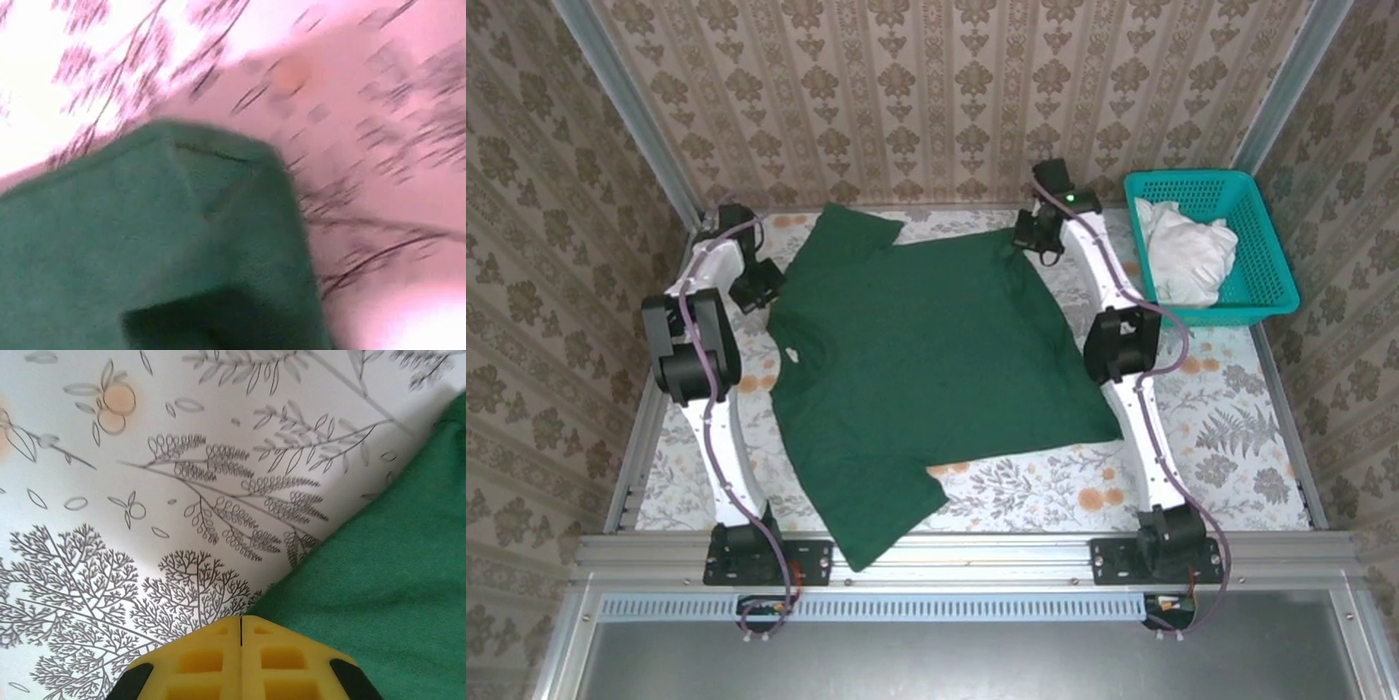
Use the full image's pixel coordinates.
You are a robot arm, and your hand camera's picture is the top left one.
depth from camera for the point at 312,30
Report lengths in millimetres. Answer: In this image, the depth of the point at 312,30 is roughly 133 mm.
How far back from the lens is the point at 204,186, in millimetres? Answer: The point at 204,186 has a depth from the camera of 137 mm.
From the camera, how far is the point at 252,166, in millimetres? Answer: Measured from the camera, the point at 252,166 is 135 mm away.
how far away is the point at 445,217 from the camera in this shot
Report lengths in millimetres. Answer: The depth of the point at 445,217 is 117 mm.
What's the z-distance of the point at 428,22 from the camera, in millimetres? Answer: From the viewpoint of this photo, the point at 428,22 is 122 mm away.
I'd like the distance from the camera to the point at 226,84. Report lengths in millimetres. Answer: Along the camera's viewing axis, the point at 226,84 is 142 mm out.
